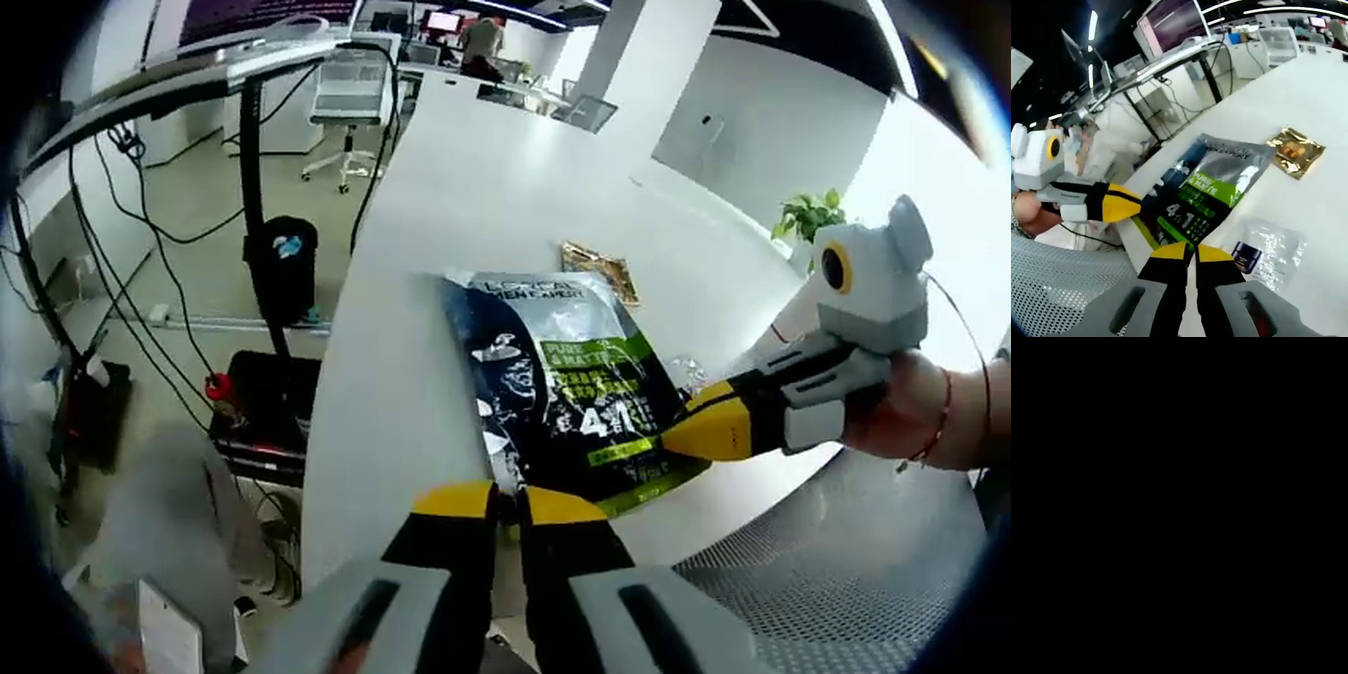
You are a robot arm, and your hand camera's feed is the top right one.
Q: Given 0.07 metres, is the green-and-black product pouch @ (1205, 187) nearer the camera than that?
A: no
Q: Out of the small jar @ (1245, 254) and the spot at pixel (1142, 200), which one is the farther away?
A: the spot at pixel (1142, 200)
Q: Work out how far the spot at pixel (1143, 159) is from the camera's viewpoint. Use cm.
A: 159.0 centimetres
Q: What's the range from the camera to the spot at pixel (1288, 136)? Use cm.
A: 14.4 centimetres
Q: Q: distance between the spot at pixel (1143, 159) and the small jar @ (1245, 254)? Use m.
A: 1.569 metres
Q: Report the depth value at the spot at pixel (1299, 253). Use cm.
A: 7.0 centimetres
